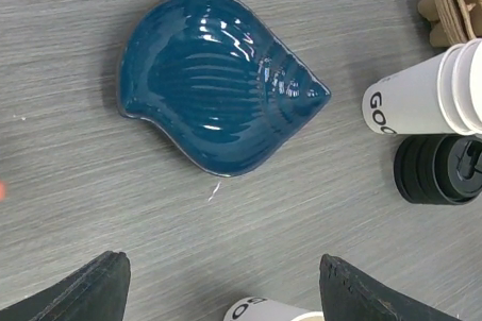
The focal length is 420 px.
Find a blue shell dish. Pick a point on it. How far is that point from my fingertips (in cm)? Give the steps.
Where the fingertips would meet: at (222, 259), depth ~ 14.9 cm
Blue shell dish: at (205, 73), depth ~ 38.1 cm
Forward = object depth - fingertip depth = 38.1 - 14.9 = 23.2 cm
Right of the fingertips ~ -2.0 cm
Down from the fingertips ~ -14.1 cm
Straight-line distance = sqrt(forward**2 + right**2 + down**2) = sqrt(23.2**2 + (-2.0)**2 + (-14.1)**2) = 27.2 cm
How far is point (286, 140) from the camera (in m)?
0.443
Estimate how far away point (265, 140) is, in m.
0.401
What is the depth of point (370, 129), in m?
0.498
